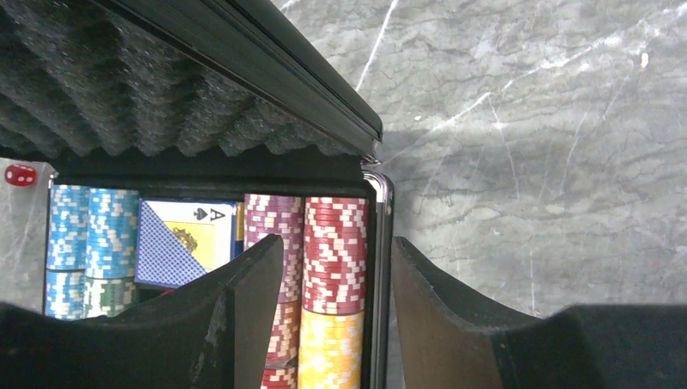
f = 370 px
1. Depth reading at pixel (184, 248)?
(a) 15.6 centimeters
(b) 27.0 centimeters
b
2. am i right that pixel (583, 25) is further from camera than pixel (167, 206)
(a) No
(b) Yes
a
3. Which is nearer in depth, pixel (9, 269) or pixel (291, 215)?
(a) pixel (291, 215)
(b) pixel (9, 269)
a
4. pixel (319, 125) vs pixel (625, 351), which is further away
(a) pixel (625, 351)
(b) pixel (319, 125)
b
